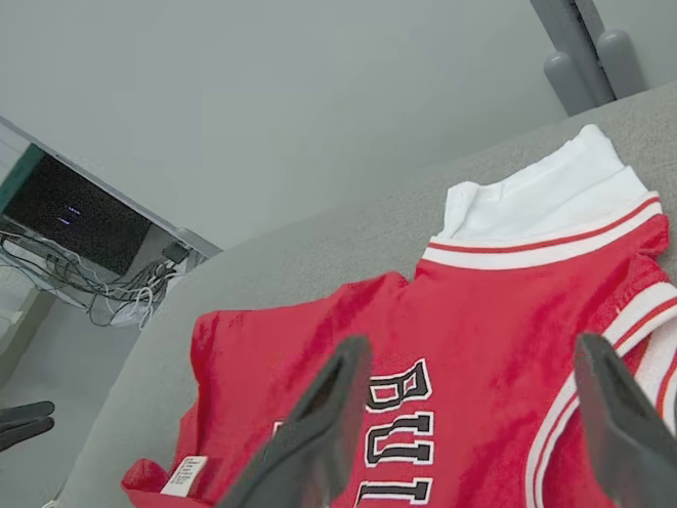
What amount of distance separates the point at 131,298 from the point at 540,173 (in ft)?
5.647

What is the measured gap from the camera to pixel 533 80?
0.652 m

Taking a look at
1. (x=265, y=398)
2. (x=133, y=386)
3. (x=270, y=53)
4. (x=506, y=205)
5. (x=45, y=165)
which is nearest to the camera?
(x=506, y=205)

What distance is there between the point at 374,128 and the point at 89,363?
1715 mm

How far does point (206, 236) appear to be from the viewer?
4.293 ft

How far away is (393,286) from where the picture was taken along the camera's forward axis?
342mm

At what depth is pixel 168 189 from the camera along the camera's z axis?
1.182 meters

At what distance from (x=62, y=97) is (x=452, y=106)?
2.344 feet

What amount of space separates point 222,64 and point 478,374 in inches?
28.23

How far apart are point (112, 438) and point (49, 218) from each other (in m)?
1.454

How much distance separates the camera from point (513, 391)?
9.21 inches

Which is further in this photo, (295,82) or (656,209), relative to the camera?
(295,82)

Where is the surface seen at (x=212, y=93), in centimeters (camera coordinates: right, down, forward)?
(-19.8, -26.0, 89.1)

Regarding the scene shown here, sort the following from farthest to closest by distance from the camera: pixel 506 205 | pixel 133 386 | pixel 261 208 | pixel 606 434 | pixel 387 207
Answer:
pixel 261 208 > pixel 133 386 > pixel 387 207 > pixel 506 205 > pixel 606 434

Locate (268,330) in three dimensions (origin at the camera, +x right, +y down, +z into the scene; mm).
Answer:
(-54, 62, 429)

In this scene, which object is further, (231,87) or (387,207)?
(231,87)

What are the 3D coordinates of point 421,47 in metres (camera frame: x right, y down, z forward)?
(0.110, -0.278, 0.676)

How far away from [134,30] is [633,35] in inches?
27.83

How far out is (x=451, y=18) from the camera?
0.627 m

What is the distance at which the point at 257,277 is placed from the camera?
557 millimetres

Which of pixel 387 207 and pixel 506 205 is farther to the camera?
pixel 387 207

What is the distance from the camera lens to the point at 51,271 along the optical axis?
1.969m

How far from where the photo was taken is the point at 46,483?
186.5 centimetres
